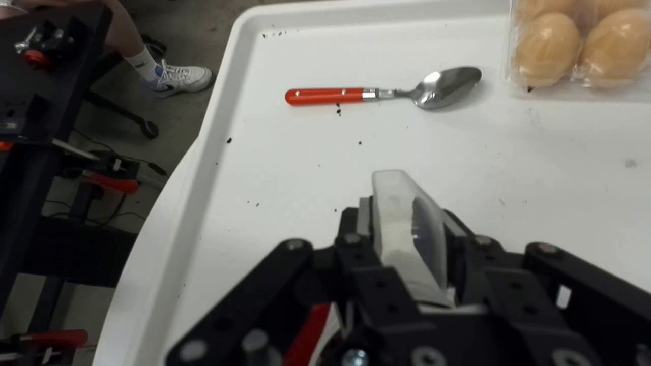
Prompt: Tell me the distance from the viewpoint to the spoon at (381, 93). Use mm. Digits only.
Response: 365

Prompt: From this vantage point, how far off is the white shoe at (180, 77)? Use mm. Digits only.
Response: 1574

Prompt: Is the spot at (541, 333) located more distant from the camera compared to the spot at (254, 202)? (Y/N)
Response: N.

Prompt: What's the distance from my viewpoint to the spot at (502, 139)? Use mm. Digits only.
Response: 321

